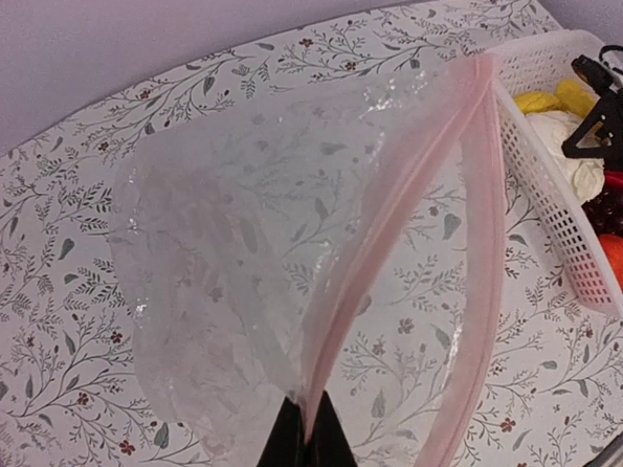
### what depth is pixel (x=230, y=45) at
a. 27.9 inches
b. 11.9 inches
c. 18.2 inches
c. 18.2 inches

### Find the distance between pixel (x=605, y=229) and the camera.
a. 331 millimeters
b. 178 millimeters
a. 331 millimeters

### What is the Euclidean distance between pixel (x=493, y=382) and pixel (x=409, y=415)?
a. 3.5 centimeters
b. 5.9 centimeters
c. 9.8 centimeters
c. 9.8 centimeters

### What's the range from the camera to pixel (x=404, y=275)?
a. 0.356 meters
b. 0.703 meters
a. 0.356 meters

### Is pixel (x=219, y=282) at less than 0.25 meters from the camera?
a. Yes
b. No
b. No

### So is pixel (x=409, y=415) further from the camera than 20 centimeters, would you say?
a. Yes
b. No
a. Yes

